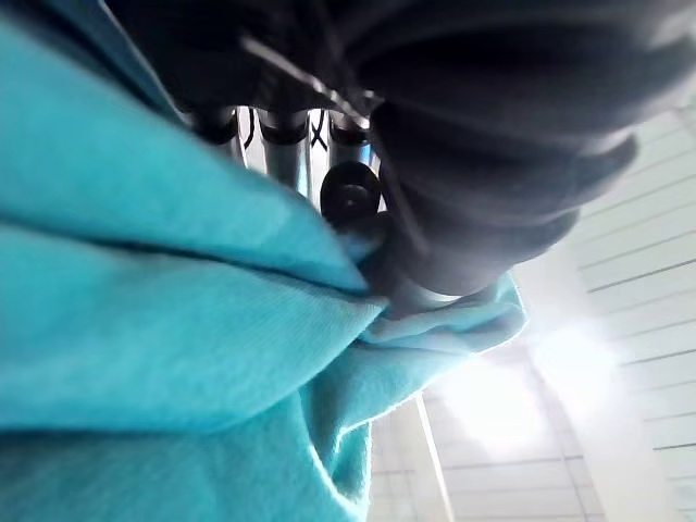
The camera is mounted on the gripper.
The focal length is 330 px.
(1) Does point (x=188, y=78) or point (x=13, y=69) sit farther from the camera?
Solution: Point (x=188, y=78).
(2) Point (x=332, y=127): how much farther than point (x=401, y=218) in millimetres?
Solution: Approx. 35 mm.
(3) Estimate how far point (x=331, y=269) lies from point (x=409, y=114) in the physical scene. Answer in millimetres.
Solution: Approx. 36 mm.
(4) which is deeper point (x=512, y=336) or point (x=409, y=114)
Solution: Point (x=512, y=336).
